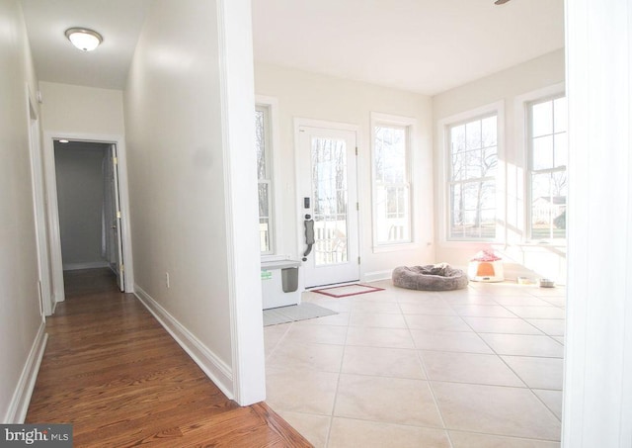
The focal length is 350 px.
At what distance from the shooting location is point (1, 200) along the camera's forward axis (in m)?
1.58

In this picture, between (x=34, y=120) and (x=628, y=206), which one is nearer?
(x=628, y=206)

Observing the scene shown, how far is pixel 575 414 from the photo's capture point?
60cm

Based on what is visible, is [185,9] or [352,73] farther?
[352,73]

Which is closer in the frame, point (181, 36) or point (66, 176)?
point (181, 36)

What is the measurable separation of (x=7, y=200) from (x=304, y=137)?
305cm

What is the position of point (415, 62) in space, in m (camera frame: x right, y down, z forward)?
(1.19, -1.93, 4.20)

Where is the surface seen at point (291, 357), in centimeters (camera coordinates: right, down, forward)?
(-15, 84, 219)

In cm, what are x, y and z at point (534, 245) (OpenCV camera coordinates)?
(265, 26, 424)

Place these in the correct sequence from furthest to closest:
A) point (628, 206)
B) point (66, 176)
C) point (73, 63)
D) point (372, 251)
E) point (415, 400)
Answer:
1. point (66, 176)
2. point (372, 251)
3. point (73, 63)
4. point (415, 400)
5. point (628, 206)

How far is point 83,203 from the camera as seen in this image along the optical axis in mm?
6781

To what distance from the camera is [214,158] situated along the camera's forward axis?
1746 millimetres

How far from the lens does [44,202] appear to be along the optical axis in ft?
12.5

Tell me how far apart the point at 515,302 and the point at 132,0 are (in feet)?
14.0

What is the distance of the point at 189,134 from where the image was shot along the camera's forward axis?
2119 millimetres

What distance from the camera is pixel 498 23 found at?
336 centimetres

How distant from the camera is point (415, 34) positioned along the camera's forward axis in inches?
138

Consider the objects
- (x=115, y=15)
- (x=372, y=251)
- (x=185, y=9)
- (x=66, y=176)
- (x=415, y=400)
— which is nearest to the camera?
(x=415, y=400)

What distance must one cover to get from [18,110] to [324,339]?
2.54 m

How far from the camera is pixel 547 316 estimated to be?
2.88 m

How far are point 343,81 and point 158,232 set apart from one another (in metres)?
3.02

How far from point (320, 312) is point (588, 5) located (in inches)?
116

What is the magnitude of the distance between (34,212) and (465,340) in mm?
3333
